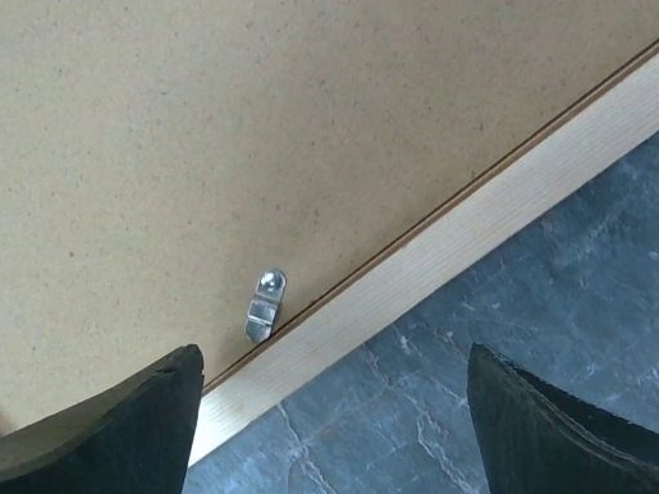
Figure out the distance from the fingertips to the small metal clip at [262, 312].
a. 2.4 inches b. 0.5 inches c. 1.1 inches
c
